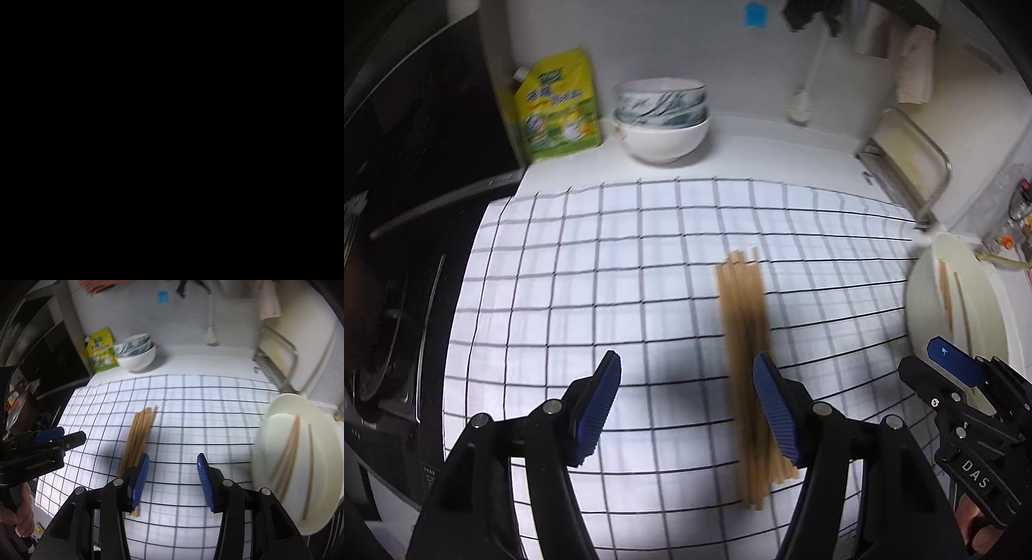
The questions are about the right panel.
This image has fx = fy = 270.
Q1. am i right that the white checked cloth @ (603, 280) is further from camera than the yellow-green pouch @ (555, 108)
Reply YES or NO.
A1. NO

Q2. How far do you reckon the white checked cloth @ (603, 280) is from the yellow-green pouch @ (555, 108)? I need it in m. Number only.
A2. 0.298

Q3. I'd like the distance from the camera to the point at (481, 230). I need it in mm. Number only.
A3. 263

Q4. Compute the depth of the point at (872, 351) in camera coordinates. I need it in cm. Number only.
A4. 24.5

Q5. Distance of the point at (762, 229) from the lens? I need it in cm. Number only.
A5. 30.8

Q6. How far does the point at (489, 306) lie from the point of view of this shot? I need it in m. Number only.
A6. 0.230

